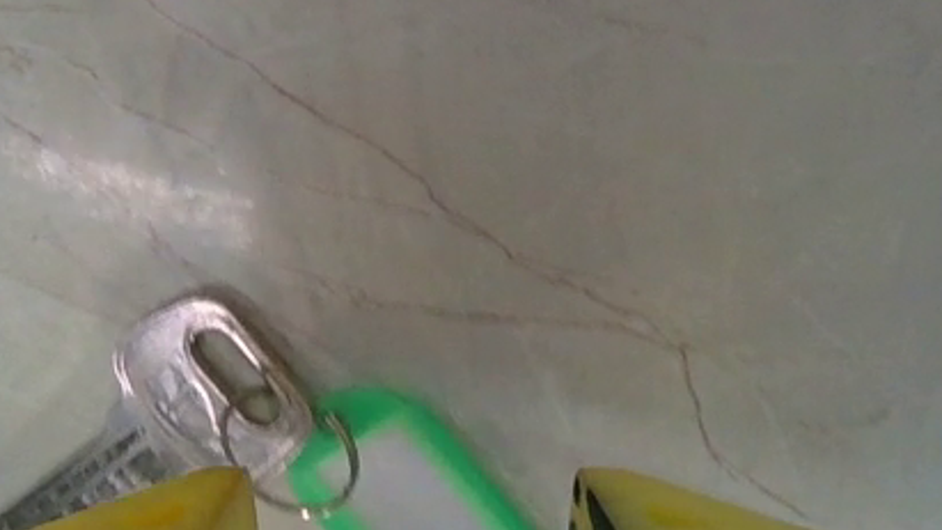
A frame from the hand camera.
If the picture were reflected across its vertical centre line, is the green tag at 432,528 then to the left or right of the silver key at 191,391?
left
Which edge of the image, left or right, should be trimmed inward to remove the green tag at 432,528 while keeping the silver key at 191,391?
right
Ranking the objects by how close they appear to the image's bottom edge, closest first, does the green tag at 432,528 rank above the silver key at 191,391?
yes
